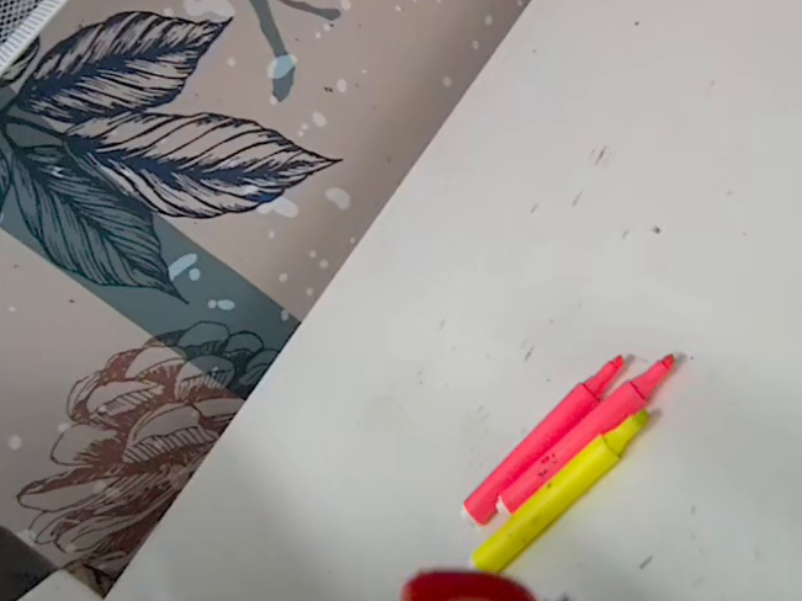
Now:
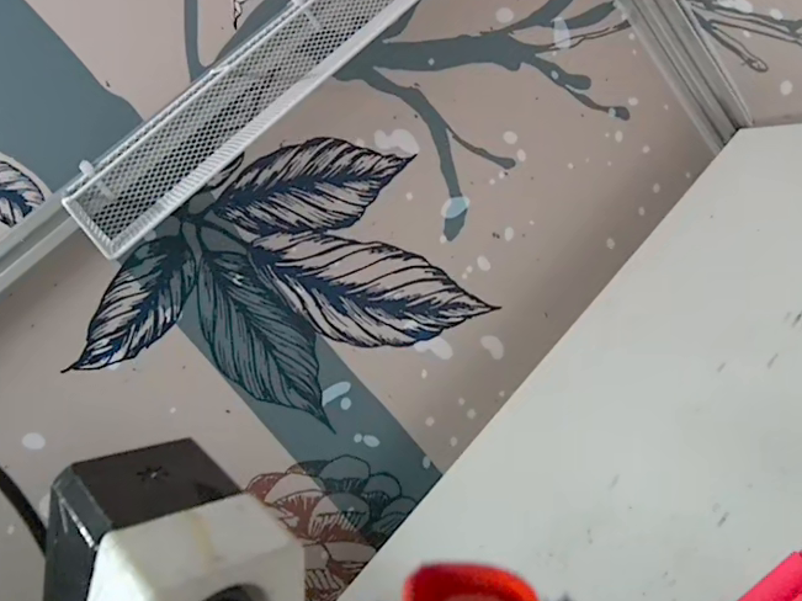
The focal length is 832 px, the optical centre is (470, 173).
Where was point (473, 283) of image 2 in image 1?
[311, 140]
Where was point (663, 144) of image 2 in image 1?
out of view
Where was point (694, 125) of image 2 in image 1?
out of view
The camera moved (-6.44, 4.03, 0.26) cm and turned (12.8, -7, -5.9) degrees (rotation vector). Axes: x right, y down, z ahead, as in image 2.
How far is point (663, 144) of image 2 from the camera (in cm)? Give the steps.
In image 1: out of view, so can't triangulate
Depth by eye ≈ 89.5 cm
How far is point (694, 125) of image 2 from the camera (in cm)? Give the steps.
In image 1: out of view, so can't triangulate
Depth by eye ≈ 91.2 cm
